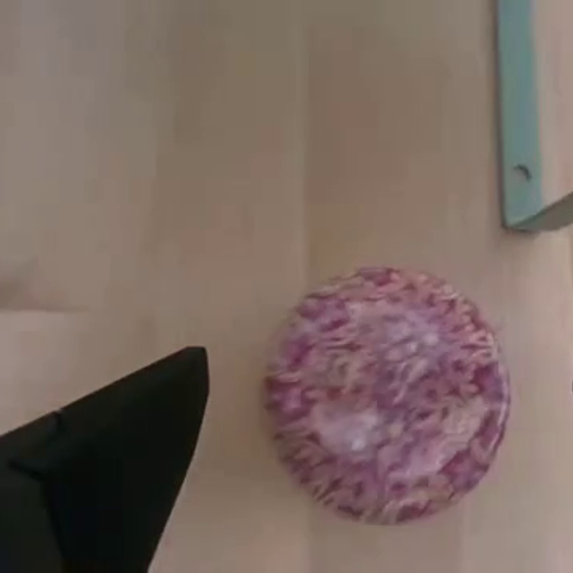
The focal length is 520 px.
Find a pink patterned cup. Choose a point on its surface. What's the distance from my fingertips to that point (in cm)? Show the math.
Where the fingertips would meet: pixel (399, 375), depth: about 10.9 cm
Pink patterned cup: pixel (384, 390), depth: about 12.4 cm
Forward = object depth - fingertip depth = 12.4 - 10.9 = 1.5 cm
Right of the fingertips: about -0.2 cm
Down from the fingertips: about 0.6 cm
Distance = sqrt(forward^2 + right^2 + down^2) = sqrt(1.5^2 + (-0.2)^2 + 0.6^2) = 1.6 cm
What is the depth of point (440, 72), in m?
0.19
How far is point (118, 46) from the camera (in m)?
0.17
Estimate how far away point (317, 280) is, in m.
0.17
